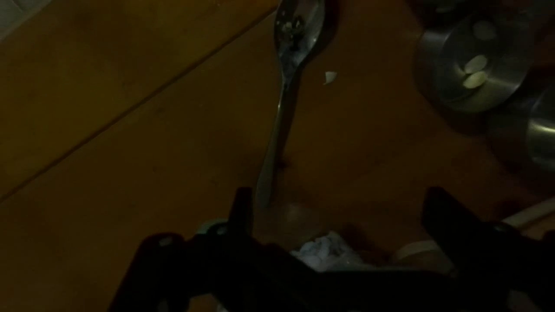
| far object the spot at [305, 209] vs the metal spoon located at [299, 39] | the spot at [305, 209] |
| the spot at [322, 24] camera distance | 22.7 centimeters |
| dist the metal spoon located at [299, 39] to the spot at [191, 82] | 8.6 centimeters |
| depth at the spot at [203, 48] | 22.7 centimeters |
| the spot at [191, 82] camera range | 23.6 centimeters |
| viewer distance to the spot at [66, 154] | 24.9 centimeters |
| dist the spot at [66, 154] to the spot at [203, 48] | 13.7 centimeters |
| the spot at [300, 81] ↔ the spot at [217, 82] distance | 6.4 centimeters |
